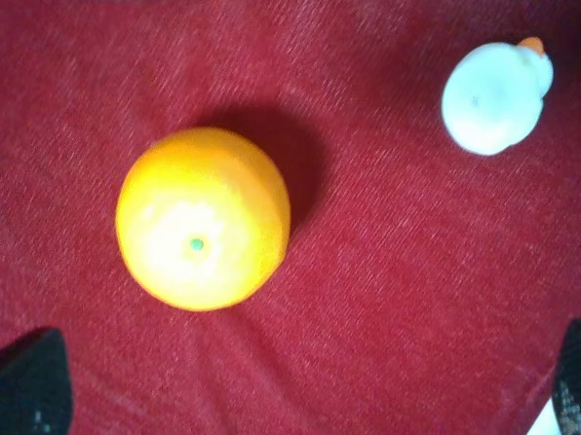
| the orange @ (204, 219) range from camera (meters) | 0.232 |
| distance between the mushroom toy @ (494, 98) and the orange @ (204, 219) (meters) | 0.138 |
| pixel (106, 314) ↔ pixel (256, 285) distance (meters) | 0.106 |
| camera-to-mushroom toy @ (494, 98) distance (meters) | 0.263 |
| camera-to-pixel (256, 285) distance (meters) | 0.254 |
| distance camera to pixel (437, 143) (meters) | 0.300 |
| estimated depth of pixel (500, 355) (meters) | 0.327 |
